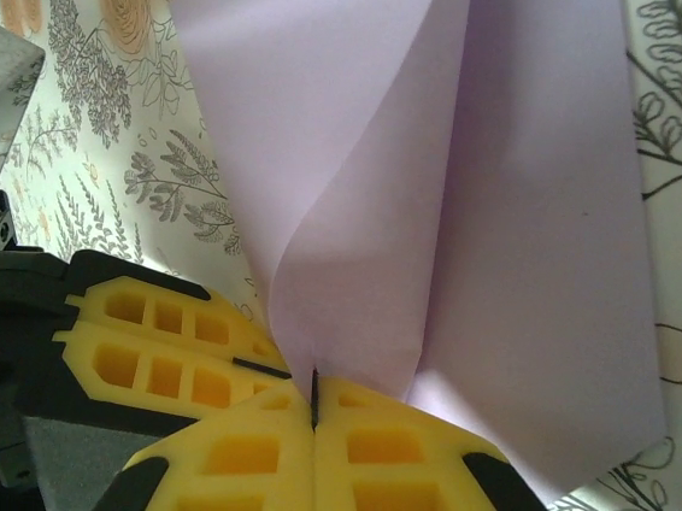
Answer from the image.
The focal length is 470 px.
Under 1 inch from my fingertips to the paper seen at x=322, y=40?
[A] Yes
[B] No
[B]
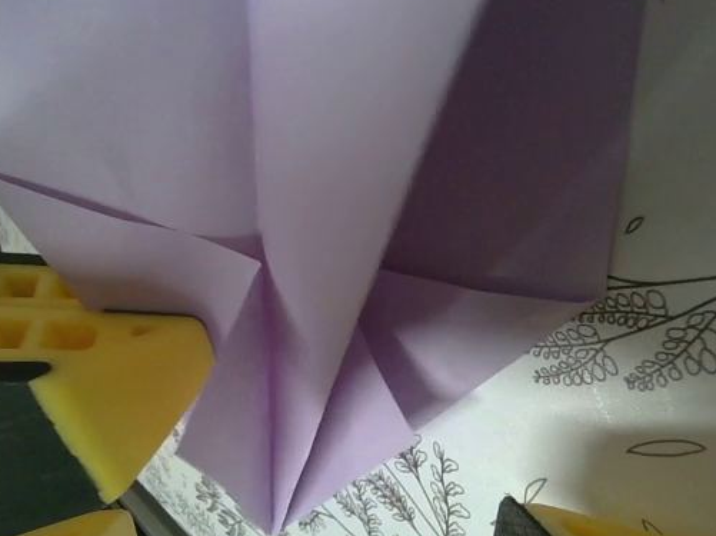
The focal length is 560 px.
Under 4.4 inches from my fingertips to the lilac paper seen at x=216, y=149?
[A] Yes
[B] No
[A]
